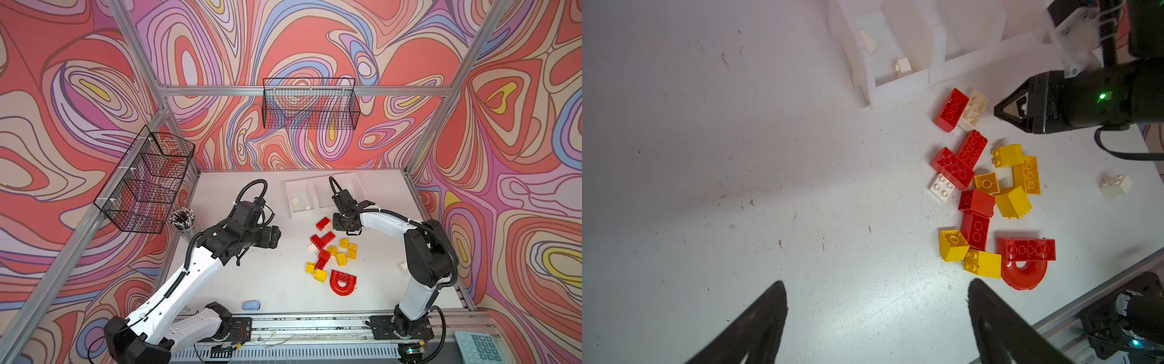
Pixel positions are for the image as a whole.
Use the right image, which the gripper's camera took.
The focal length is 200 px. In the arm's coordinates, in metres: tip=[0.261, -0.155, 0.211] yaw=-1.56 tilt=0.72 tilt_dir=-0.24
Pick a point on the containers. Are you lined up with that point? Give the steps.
Containers: pixel (896, 85)
Spot straight below the gripper: (842, 252)
Error right in the picture: about 0.070 m
Error up in the picture: about 0.222 m
Picture right, in the arm's axes = (cos(yaw), sin(yaw)) = (cos(-1.56), sin(-1.56)) = (0.011, -1.000)
Picture up, in the arm's axes = (-sin(yaw), cos(yaw)) = (1.000, 0.011)
Move = error right * picture right + error up * picture up = 0.070 * (0.011, -1.000) + 0.222 * (1.000, 0.011) = (0.223, -0.068) m
New position = tip + move = (0.261, -0.155) + (0.223, -0.068) = (0.484, -0.223) m
Distance to move = sqrt(0.223^2 + (-0.068)^2) = 0.233 m
Lined up (within 0.02 m)? 0.233 >= 0.02, so no
